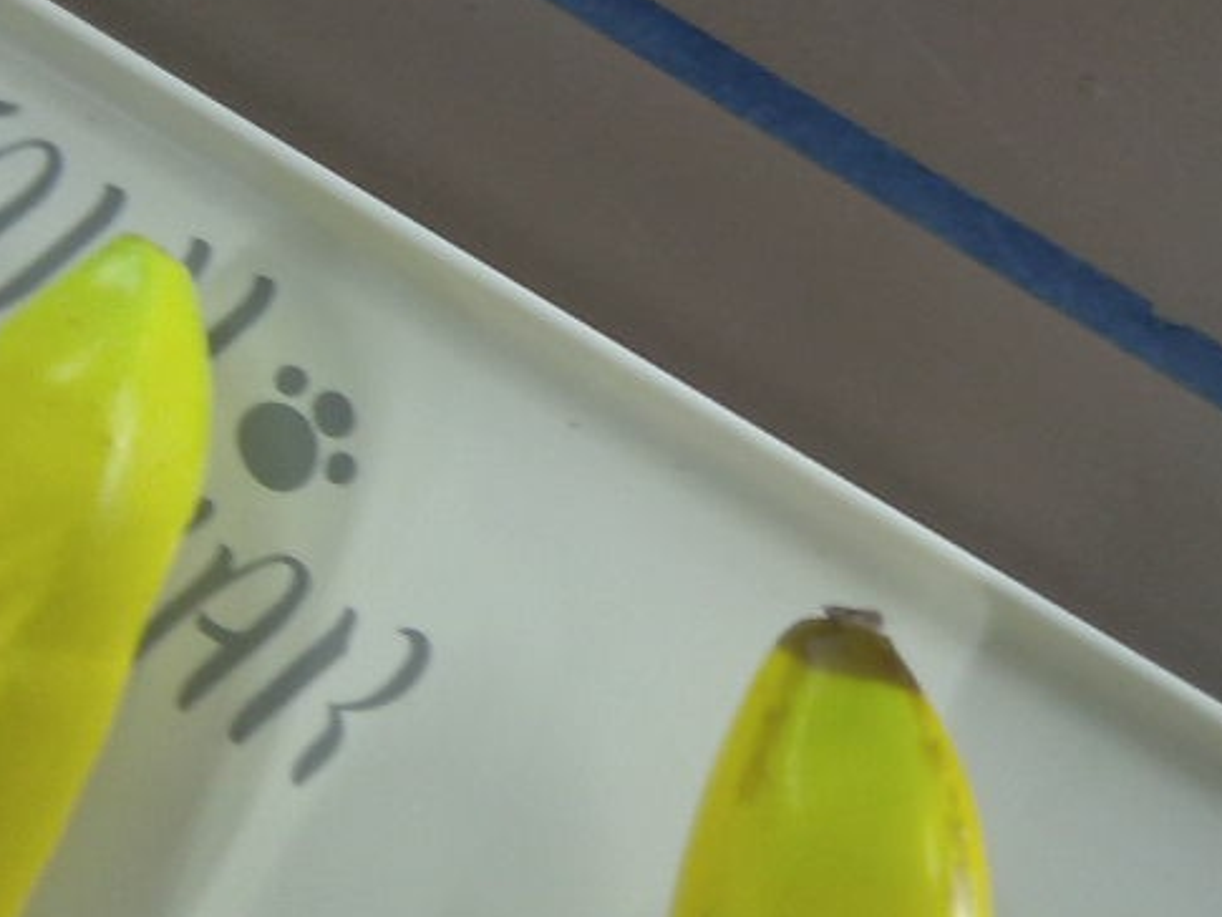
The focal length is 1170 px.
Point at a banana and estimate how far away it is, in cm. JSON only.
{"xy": [835, 847], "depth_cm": 13.1}
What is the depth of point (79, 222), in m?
0.191
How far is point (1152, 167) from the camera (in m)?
0.201
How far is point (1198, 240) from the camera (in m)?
0.200
